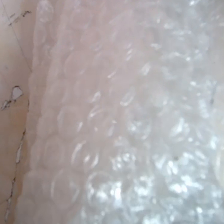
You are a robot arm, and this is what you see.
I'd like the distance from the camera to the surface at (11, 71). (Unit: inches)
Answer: approximately 4.4 in
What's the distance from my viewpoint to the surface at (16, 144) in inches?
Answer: approximately 4.4 in
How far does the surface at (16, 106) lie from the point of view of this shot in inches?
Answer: approximately 4.4 in
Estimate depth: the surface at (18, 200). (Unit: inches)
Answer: approximately 4.2 in
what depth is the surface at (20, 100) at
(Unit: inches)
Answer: approximately 4.5 in
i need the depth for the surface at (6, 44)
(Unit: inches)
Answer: approximately 4.5 in
